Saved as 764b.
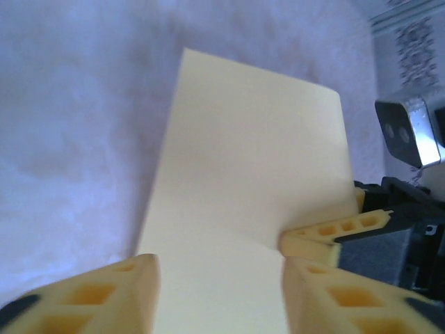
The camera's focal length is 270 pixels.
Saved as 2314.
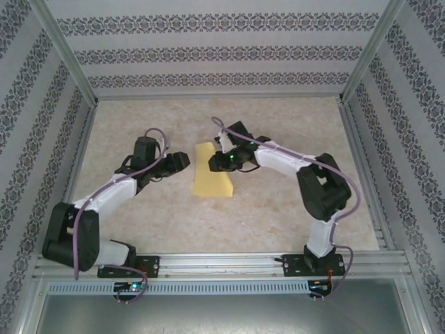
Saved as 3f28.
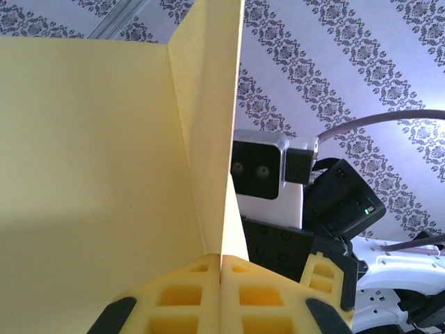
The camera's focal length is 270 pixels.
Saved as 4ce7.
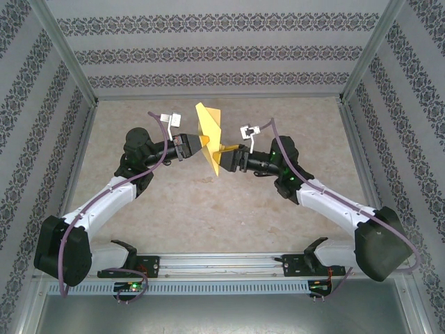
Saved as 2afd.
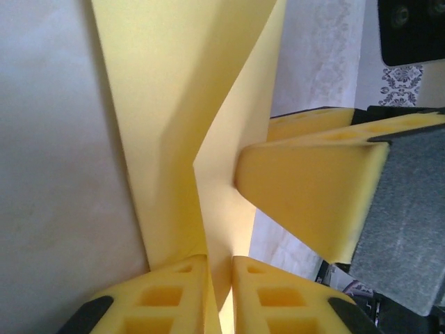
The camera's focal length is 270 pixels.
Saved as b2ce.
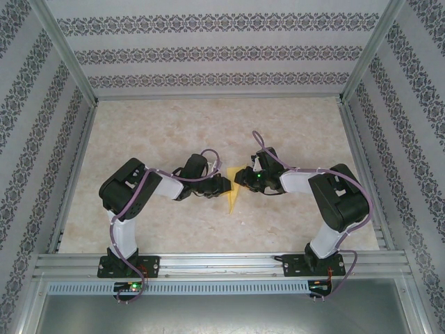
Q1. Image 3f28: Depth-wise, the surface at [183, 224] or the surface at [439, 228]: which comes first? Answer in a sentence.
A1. Of the surface at [183, 224] and the surface at [439, 228], the shallower in depth is the surface at [183, 224].

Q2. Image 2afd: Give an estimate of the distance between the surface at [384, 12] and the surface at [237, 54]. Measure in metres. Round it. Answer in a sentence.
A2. A string stretched from the surface at [384, 12] to the surface at [237, 54] would measure 0.09 m.

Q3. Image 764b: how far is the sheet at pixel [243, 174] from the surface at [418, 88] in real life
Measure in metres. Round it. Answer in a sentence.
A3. The actual distance between the surface at [418, 88] and the sheet at pixel [243, 174] is close to 0.11 m.

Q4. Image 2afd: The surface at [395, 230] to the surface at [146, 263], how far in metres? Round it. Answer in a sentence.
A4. The surface at [395, 230] and the surface at [146, 263] are 0.07 m apart.

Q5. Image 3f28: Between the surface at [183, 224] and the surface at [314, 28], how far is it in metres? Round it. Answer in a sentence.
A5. The surface at [183, 224] lies at a distance from the surface at [314, 28] of about 0.58 m.

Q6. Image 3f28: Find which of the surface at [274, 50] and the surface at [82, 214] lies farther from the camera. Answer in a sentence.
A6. When the surface at [274, 50] and the surface at [82, 214] are compared by camera distance, the farther is the surface at [274, 50].

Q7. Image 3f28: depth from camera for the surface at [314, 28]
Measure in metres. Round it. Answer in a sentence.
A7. The surface at [314, 28] is at a depth of 0.57 m.

